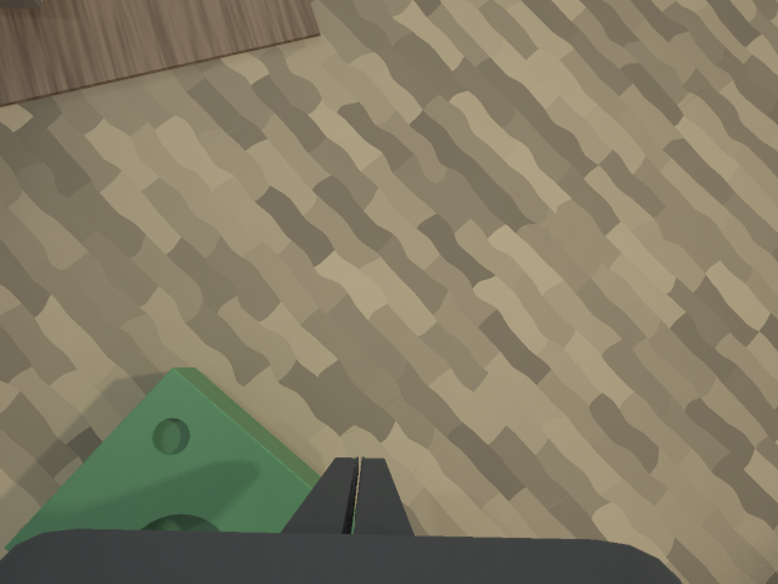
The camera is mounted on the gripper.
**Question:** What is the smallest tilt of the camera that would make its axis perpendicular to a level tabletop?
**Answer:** 11°

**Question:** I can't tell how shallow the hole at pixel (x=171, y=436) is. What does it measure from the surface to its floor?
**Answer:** 0.2in

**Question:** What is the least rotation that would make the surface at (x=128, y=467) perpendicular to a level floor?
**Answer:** 90°

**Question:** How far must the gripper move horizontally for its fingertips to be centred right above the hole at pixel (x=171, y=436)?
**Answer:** 2.7in

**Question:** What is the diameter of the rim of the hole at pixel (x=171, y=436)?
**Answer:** 0.5in

